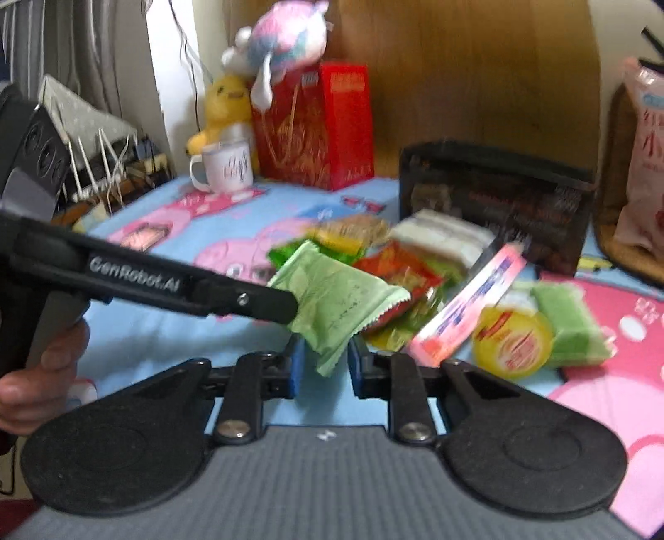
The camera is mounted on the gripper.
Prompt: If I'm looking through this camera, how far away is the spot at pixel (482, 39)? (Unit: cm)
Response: Seen from the camera, the spot at pixel (482, 39) lies at a depth of 29.4 cm.

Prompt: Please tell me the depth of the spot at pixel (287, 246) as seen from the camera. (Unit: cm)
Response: Looking through the camera, the spot at pixel (287, 246) is about 27.5 cm away.

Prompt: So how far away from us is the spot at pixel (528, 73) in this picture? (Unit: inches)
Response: The spot at pixel (528, 73) lies at roughly 11.0 in from the camera.

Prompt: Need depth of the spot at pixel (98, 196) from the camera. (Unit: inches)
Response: Relative to the camera, the spot at pixel (98, 196) sits at a depth of 25.3 in.

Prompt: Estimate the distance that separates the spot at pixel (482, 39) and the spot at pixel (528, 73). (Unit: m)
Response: The spot at pixel (482, 39) and the spot at pixel (528, 73) sit about 0.078 m from each other.

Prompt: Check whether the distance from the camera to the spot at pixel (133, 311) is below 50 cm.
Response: Yes.

